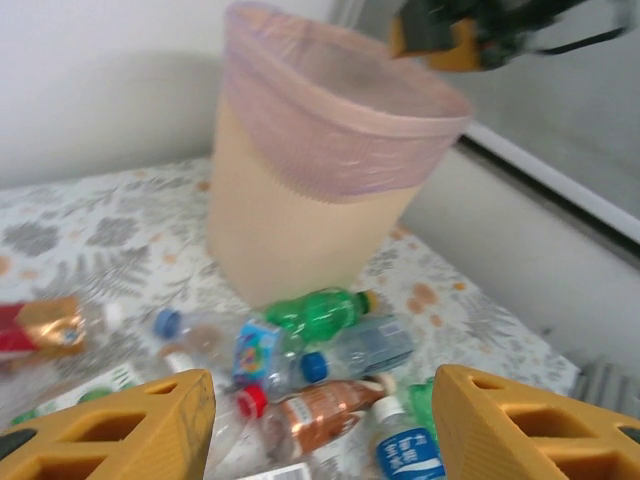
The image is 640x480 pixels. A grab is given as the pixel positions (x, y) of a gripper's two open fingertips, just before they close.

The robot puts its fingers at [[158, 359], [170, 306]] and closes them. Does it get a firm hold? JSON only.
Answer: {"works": true}

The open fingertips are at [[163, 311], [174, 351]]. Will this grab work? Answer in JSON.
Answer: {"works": true}

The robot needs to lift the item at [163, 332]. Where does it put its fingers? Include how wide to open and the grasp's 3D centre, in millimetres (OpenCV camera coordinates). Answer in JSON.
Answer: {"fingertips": [[144, 330], [188, 333]], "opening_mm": 48, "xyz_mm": [-167, 103, 439]}

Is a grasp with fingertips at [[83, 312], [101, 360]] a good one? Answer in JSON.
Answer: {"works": false, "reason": "slips"}

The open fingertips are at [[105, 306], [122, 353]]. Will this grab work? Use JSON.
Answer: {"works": true}

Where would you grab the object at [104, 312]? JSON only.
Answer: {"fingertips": [[98, 306], [125, 352]]}

